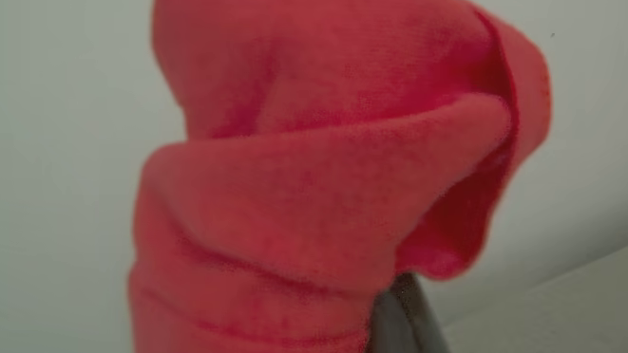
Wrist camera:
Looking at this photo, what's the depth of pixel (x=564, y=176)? about 52.8 cm
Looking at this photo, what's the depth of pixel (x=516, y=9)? about 34.4 cm
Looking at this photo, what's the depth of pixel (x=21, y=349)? about 32.6 cm
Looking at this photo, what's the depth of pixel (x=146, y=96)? about 28.0 cm
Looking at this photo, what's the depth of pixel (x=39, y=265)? about 30.4 cm
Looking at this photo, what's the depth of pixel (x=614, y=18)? about 42.3 cm
